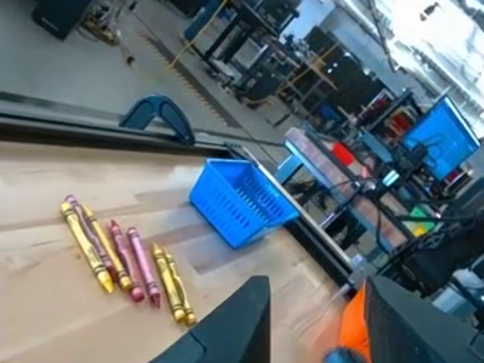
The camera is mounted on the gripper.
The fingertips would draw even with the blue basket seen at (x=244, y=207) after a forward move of 42.5cm.
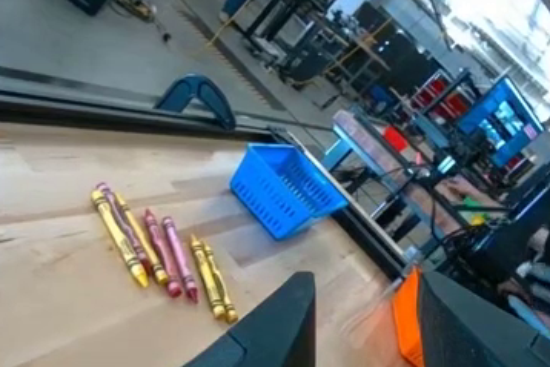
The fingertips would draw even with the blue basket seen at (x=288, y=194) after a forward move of 42.6cm.
